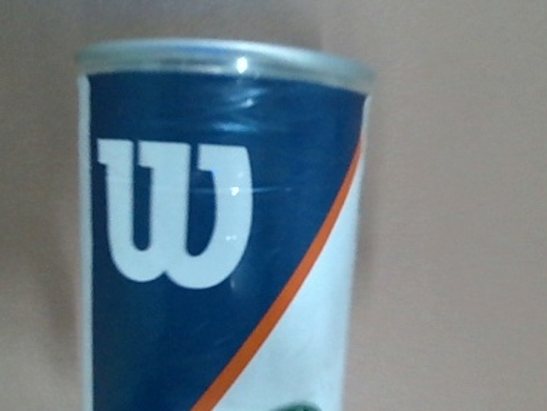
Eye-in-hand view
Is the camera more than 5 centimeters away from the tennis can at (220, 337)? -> yes
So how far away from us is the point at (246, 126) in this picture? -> 11.7 centimeters
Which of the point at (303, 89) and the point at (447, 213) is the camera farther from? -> the point at (447, 213)
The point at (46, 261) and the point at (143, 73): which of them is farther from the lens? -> the point at (46, 261)
